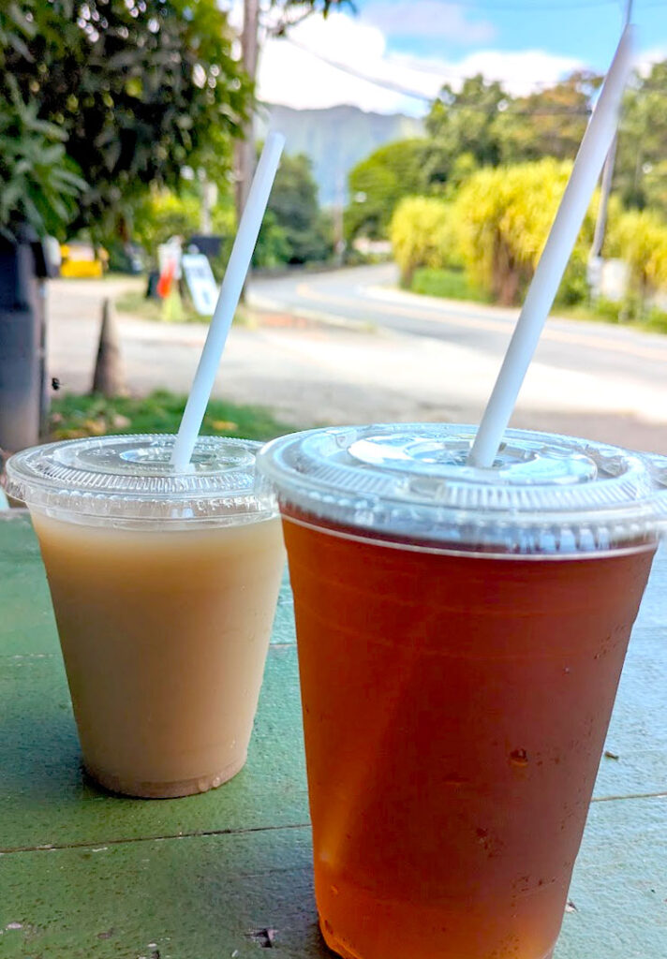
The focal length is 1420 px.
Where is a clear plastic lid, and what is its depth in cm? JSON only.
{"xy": [140, 479], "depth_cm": 47.6}
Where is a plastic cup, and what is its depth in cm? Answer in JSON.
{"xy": [156, 600], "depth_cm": 47.6}
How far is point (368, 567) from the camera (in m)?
0.422
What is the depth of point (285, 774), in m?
0.502
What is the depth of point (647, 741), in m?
0.521
